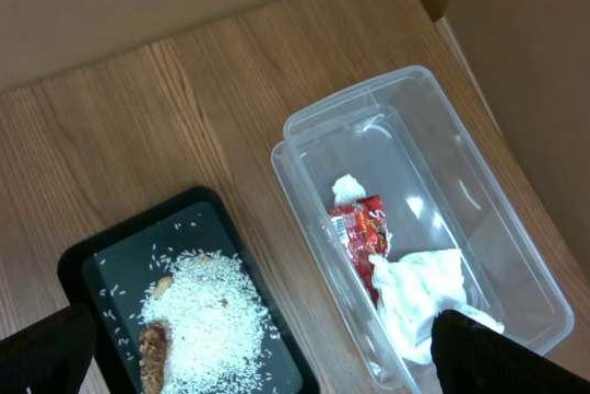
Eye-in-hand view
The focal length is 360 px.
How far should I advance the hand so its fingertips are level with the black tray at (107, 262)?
0.259 m
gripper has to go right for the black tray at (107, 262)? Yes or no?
no
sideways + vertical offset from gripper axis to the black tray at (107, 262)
0.181 m left, then 0.170 m down
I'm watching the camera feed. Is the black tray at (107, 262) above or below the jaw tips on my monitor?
above
